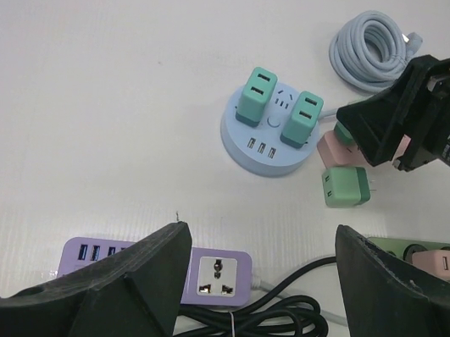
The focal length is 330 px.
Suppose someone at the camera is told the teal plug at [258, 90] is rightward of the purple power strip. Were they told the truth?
yes
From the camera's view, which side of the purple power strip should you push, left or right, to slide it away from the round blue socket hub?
right
